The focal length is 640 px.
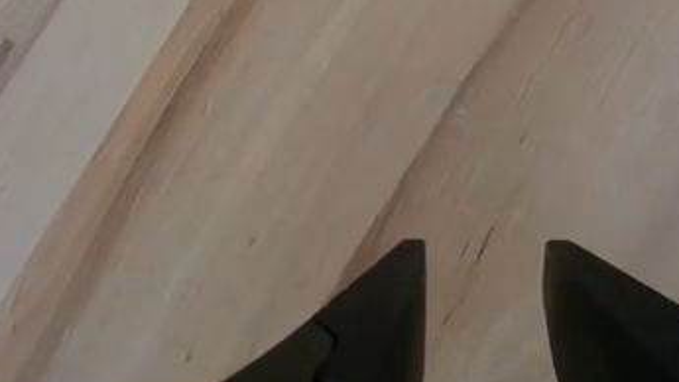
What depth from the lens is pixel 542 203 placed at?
0.613ft

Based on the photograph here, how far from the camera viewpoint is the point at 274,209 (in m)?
0.209

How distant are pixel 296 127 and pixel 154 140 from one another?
49mm

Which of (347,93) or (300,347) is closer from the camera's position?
(300,347)

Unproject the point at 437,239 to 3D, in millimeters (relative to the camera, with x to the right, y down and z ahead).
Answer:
(31, 15, 194)

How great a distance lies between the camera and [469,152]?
194mm

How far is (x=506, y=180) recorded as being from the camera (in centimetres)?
19.0

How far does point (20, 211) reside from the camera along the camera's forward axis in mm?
234

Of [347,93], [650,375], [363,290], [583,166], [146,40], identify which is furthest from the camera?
[146,40]

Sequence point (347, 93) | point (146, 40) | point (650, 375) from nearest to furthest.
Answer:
point (650, 375)
point (347, 93)
point (146, 40)

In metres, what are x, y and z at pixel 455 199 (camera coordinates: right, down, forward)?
(0.036, 0.003, 0.194)

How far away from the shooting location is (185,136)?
0.219 metres

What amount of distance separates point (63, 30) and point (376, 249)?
13.6 cm

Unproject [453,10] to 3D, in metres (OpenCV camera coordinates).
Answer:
(0.036, -0.057, 0.198)

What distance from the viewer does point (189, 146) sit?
219 millimetres

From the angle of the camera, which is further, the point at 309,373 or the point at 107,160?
the point at 107,160

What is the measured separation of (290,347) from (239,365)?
0.477ft

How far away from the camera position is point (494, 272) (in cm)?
18.9

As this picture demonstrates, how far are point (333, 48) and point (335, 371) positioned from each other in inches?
6.17

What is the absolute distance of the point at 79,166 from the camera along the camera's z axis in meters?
0.229

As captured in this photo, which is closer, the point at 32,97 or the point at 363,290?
the point at 363,290

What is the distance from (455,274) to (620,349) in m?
0.123

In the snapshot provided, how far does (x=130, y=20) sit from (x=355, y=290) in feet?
0.578
